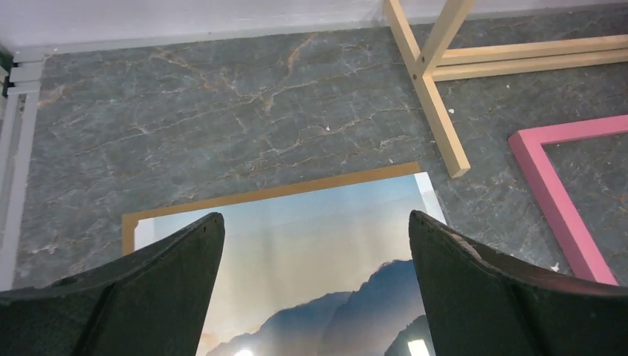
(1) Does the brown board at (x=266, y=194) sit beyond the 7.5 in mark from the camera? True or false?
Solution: True.
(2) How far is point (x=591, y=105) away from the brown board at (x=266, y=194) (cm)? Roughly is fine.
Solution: 44
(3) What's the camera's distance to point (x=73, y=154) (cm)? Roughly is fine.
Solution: 32
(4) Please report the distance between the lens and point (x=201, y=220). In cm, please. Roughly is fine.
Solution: 13
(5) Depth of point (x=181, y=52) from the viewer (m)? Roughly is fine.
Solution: 0.39
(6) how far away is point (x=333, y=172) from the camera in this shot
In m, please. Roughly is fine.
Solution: 0.34
